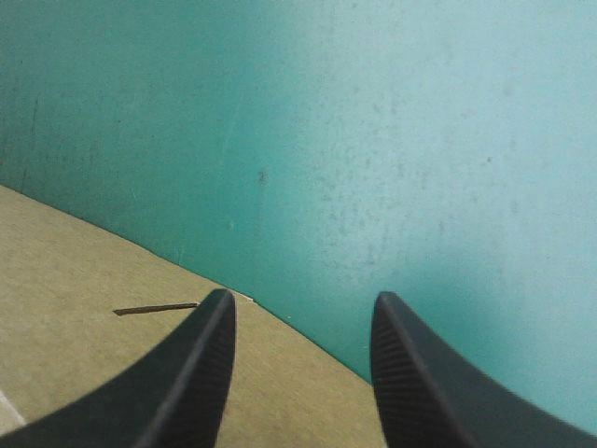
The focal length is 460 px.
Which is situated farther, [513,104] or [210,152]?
[210,152]

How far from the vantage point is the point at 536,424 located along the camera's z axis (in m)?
0.066

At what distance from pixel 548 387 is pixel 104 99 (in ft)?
1.092

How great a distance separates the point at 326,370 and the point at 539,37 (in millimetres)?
212

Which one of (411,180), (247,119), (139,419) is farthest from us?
(247,119)

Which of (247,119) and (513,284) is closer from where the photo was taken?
(513,284)

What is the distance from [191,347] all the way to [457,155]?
0.686 ft

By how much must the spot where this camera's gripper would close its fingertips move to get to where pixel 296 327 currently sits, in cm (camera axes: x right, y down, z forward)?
(-0.2, 4.2, 15.0)

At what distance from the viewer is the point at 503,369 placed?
23.6 centimetres

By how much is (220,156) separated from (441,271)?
15.5 centimetres

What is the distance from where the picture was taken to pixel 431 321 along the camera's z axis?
250 mm

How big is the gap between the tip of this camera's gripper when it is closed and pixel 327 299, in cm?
14.9

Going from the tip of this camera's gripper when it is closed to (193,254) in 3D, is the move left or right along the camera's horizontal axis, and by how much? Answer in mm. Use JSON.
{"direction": "left", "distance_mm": 69}

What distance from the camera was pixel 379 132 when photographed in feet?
0.899

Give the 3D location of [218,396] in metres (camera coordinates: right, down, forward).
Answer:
(-0.018, 0.044, 0.105)

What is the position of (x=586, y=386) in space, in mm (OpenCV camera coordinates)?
(139, 89, 224)

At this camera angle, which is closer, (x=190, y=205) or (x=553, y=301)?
(x=553, y=301)

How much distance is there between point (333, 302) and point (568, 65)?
0.181 meters

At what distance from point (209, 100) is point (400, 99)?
0.128m

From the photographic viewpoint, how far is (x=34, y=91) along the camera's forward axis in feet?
1.189

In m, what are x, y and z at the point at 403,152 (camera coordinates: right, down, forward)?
(0.062, -0.029, 0.268)

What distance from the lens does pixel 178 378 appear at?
0.078m

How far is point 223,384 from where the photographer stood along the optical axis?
10.9cm

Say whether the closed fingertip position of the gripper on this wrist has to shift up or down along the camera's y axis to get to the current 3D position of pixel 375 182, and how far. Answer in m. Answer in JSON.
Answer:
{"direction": "up", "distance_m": 0.044}

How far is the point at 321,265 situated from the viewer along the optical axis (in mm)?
273

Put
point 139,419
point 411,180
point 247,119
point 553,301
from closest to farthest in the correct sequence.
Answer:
1. point 139,419
2. point 553,301
3. point 411,180
4. point 247,119

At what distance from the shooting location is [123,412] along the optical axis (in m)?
0.067
